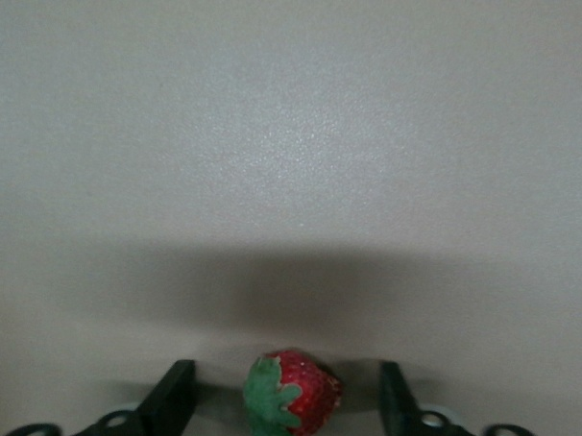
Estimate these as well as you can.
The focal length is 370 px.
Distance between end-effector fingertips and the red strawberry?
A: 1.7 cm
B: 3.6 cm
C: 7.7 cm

B

